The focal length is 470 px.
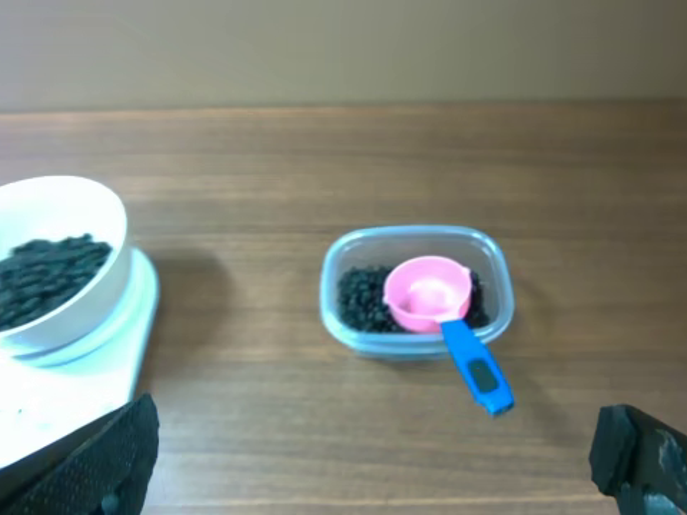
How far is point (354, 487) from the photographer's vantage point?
36.9cm

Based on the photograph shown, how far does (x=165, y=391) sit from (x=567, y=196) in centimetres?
48.2

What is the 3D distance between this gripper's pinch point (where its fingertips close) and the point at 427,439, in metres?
0.321

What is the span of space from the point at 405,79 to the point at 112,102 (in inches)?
16.31

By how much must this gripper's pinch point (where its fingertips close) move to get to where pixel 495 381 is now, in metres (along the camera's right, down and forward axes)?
(0.098, 0.052, 0.220)

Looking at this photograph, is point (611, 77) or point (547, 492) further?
point (611, 77)

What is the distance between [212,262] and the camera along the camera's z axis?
1.678 ft

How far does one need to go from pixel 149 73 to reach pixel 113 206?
0.962 ft

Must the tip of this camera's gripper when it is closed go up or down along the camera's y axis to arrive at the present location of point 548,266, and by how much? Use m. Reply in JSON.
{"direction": "up", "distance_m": 0.025}

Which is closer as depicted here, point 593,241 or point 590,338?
point 590,338

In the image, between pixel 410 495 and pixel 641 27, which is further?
pixel 641 27

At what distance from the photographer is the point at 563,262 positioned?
481 millimetres

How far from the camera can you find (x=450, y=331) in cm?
35.5

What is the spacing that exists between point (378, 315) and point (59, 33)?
0.538 meters

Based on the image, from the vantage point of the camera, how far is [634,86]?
629 millimetres

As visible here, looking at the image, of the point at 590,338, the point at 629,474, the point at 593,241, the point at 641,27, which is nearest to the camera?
the point at 629,474

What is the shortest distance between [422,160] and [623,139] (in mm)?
276

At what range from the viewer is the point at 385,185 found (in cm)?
56.4

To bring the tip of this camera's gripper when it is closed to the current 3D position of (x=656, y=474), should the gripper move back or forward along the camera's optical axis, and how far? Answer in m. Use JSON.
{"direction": "back", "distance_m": 0.021}

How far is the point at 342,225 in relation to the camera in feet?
1.741

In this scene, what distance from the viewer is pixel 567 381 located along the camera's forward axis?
404mm

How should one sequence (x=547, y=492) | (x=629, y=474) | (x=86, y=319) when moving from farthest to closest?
(x=86, y=319) → (x=547, y=492) → (x=629, y=474)

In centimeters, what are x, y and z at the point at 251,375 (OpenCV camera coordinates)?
(-8.3, 10.8, 43.2)

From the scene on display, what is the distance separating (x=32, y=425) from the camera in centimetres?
40.1

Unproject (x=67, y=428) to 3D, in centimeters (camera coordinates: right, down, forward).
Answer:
(-22.4, 14.0, 39.7)

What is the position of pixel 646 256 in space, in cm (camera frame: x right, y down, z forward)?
(33.0, -0.1, 47.7)

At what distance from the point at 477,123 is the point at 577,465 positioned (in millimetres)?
442
